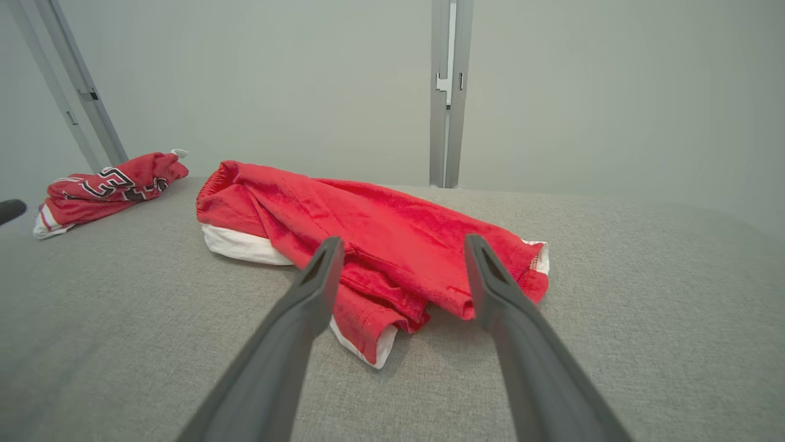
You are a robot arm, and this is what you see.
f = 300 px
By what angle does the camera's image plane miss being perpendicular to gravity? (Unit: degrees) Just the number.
59
